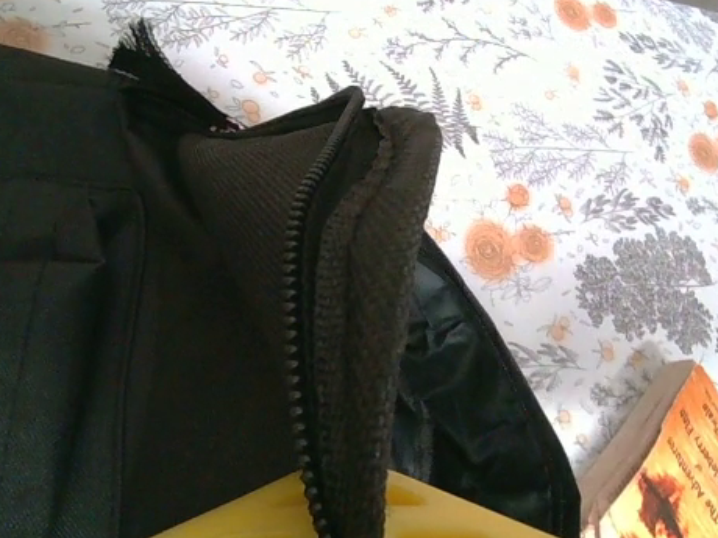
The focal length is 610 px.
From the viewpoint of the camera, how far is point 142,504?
10.50 inches

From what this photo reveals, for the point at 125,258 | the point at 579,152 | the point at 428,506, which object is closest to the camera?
the point at 428,506

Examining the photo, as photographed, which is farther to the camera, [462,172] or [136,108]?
[462,172]

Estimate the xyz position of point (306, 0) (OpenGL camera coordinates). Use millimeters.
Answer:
(-38, 195, -441)

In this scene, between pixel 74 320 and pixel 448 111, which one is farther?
pixel 448 111

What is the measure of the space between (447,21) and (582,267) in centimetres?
22.4

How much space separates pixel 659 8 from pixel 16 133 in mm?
602

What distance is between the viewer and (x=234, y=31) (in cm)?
40.9

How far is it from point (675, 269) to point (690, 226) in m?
0.051

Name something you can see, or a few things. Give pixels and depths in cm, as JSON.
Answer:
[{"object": "student bag", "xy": [17, 367], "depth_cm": 26.5}, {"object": "book", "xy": [682, 499], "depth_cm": 42.2}]

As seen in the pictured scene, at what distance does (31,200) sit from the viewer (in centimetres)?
29.4

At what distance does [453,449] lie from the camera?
11.90 inches

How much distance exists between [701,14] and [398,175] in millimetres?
706

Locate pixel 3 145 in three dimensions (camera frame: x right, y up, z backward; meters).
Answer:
(-0.178, 0.062, -0.296)

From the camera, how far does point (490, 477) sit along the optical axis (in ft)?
0.949

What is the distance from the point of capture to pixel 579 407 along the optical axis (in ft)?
1.438

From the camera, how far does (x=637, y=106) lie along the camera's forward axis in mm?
559

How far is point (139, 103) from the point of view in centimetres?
32.5
